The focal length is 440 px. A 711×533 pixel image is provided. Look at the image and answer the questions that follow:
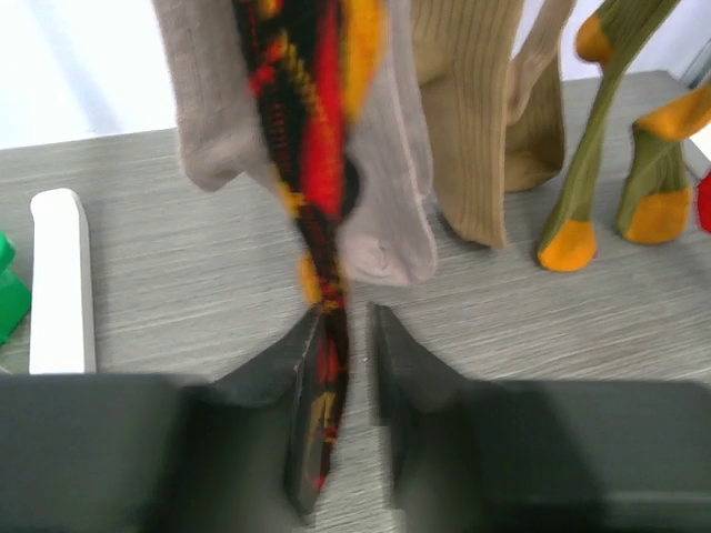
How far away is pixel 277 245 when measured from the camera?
0.337 metres

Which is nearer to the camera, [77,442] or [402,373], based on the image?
[77,442]

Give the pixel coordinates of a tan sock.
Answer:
(472,133)

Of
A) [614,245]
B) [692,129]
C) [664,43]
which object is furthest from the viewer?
[664,43]

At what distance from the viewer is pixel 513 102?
261 millimetres

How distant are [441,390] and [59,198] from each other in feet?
1.152

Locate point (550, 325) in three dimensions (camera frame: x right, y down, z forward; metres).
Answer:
(0.136, 0.042, 0.305)

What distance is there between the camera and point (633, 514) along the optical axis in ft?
0.094

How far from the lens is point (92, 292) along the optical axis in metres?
0.307

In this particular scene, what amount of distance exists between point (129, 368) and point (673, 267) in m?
0.405

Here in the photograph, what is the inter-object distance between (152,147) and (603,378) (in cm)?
41.1

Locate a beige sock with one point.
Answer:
(383,167)

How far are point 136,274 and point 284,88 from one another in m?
0.265

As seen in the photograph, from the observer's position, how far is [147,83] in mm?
378

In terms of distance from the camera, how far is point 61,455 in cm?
3.1

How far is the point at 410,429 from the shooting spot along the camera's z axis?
0.069m

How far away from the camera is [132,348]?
285 millimetres

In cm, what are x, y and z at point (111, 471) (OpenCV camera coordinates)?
(-1.7, 1.5, 3.1)
